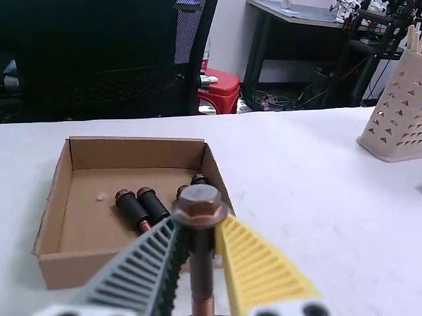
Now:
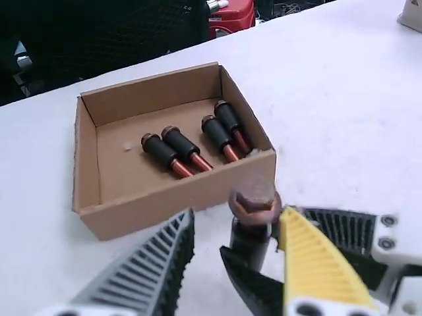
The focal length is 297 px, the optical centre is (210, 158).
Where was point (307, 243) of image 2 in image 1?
on the gripper
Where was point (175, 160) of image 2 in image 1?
[144, 221]
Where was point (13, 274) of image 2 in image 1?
out of view
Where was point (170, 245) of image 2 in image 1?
on the gripper
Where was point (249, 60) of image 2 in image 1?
[229, 142]
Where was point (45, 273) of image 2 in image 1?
out of view
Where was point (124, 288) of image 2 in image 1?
on the gripper
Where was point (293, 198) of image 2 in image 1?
hidden
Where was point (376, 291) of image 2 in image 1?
out of view
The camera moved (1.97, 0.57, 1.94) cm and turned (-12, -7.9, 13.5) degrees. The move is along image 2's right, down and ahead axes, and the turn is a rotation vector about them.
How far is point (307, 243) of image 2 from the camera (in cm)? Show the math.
In image 1: it moves with the camera, so can't triangulate
Depth ≈ 10.1 cm
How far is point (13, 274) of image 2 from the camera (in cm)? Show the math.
In image 1: out of view, so can't triangulate
Depth ≈ 20.4 cm
